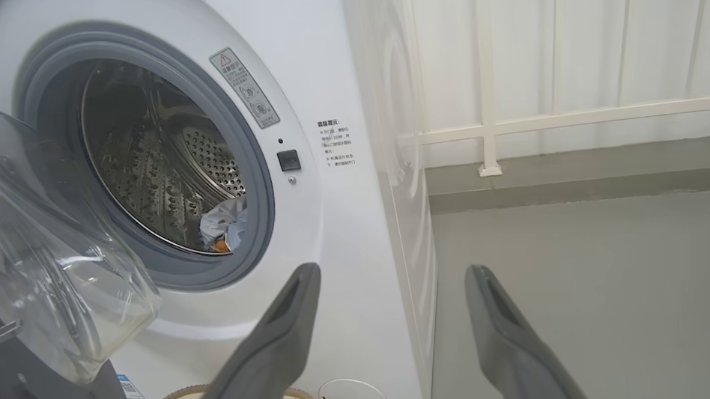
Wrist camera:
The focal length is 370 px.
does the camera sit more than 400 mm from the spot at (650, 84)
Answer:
yes
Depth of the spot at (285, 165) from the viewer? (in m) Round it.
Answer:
Around 0.39 m.
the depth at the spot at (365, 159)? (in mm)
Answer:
Approximately 351 mm.
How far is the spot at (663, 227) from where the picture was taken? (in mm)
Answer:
I'd say 835 mm.
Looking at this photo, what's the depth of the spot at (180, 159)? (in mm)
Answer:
The camera is 743 mm from the spot at (180, 159).
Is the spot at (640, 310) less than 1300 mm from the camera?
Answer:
yes
